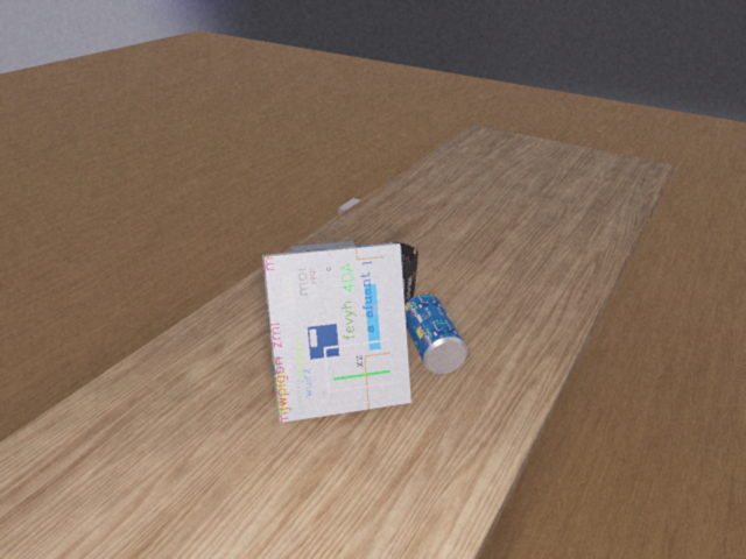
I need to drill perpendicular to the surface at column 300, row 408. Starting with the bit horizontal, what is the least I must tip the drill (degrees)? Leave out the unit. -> 25
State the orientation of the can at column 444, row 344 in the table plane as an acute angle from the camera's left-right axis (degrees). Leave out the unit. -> 77
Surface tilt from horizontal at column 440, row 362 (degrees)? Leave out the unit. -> 90
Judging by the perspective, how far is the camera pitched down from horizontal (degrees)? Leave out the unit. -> 31
